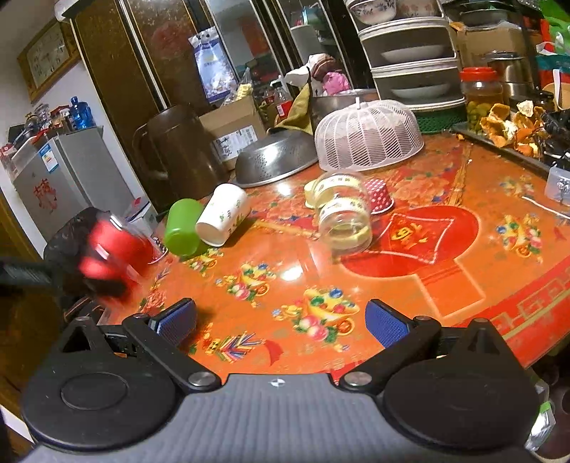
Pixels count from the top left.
<question>In Hebrew reading order, which of the steel colander located at [276, 162] or the green cup located at [184, 228] would be read first?</question>
<answer>the steel colander</answer>
<question>If the green cup located at [184, 228] and the steel colander located at [276, 162] swapped places, would the green cup located at [184, 228] end up farther from the camera than it is now?</question>
<answer>yes</answer>
<question>Suppose the image is mirrored across its horizontal midline. Is the dish rack located at [413, 61] then right or left of centre?</question>
<answer>right</answer>
<question>If you stood facing the lens, would the steel colander located at [276, 162] be on your right compared to the green cup located at [184, 228]?</question>
<answer>no</answer>
